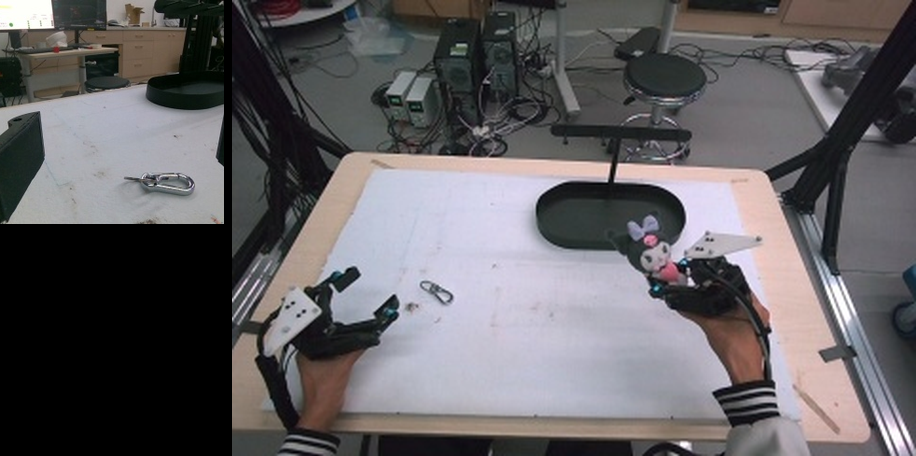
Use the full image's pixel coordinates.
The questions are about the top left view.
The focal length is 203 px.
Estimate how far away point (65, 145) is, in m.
0.26
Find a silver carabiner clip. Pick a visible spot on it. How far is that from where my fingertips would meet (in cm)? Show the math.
Where the fingertips would meet: pixel (127, 125), depth ≈ 11.4 cm
Silver carabiner clip: pixel (164, 182), depth ≈ 19.5 cm
Ahead = object depth - fingertip depth = 19.5 - 11.4 = 8.1 cm
Right of the fingertips ≈ 4.3 cm
Down from the fingertips ≈ 6.1 cm
Distance = sqrt(ahead^2 + right^2 + down^2) = sqrt(8.1^2 + 4.3^2 + 6.1^2) = 11.0 cm
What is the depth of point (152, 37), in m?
2.95
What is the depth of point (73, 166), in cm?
22.1
